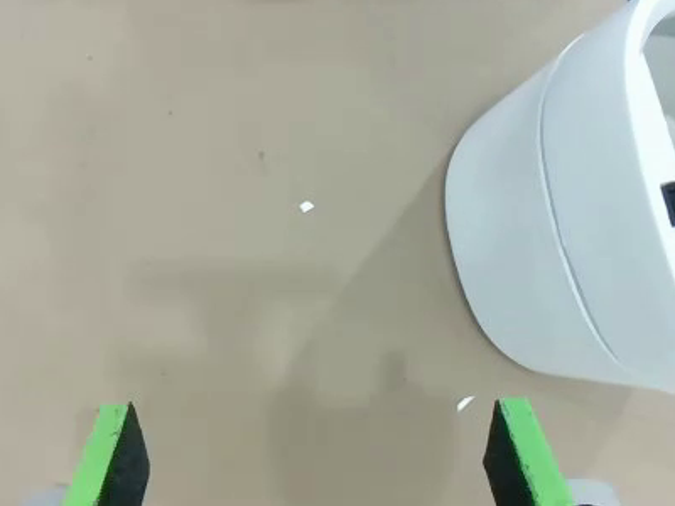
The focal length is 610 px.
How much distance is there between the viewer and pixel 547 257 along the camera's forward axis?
0.624ft

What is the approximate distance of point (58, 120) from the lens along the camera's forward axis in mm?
240

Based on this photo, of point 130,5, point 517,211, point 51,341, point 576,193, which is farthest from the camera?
point 130,5

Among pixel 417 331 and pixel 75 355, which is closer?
pixel 75 355

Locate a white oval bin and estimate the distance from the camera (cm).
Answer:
(640, 240), 14.4 cm

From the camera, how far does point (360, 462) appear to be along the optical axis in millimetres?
247

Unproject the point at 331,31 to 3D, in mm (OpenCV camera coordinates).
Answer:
(-3, -101, 267)

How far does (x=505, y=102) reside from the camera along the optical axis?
0.786ft

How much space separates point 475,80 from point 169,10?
0.474ft

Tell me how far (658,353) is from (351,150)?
153 millimetres

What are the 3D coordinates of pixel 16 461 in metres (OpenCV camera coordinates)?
(-0.135, 0.085, 0.221)

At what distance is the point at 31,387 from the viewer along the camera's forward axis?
0.743 feet

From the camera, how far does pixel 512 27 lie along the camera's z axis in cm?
28.5

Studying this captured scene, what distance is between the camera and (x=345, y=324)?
0.253 m

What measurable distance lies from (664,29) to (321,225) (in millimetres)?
156

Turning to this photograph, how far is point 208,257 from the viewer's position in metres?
0.246

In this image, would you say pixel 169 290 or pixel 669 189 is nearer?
pixel 669 189

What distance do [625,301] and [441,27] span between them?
0.171 meters
